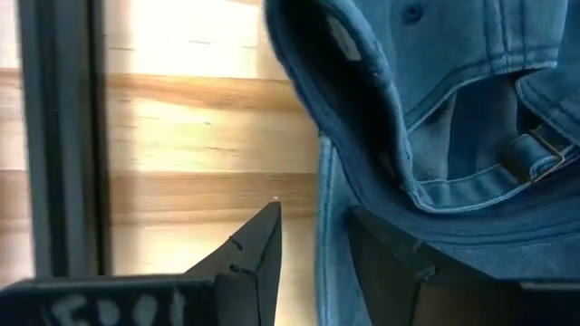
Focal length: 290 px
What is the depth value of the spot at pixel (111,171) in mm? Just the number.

131

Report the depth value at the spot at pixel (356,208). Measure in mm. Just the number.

103

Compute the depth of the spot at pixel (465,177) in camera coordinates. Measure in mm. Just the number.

156

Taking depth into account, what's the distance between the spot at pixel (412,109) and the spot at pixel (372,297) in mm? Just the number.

99

